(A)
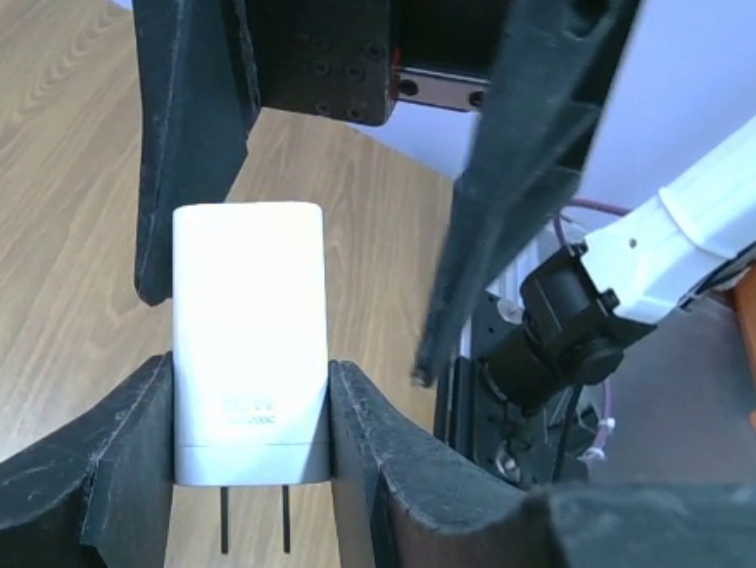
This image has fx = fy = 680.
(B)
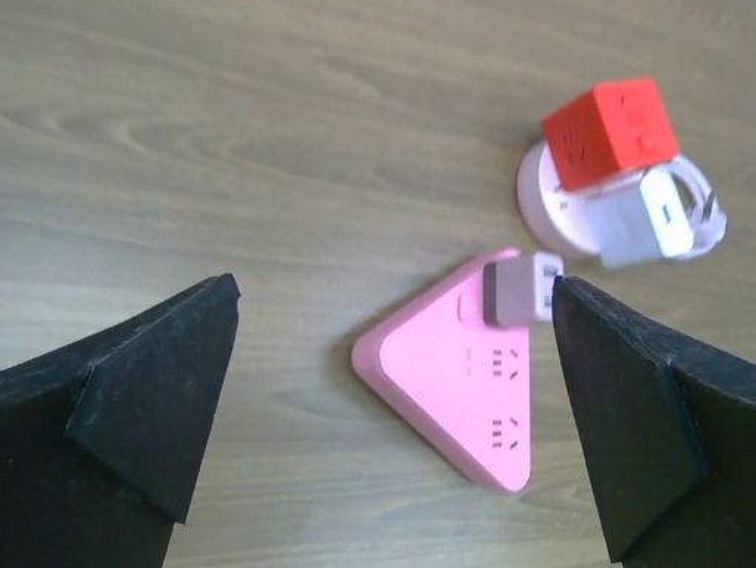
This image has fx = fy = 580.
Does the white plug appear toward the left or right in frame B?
Right
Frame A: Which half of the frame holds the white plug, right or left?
Left
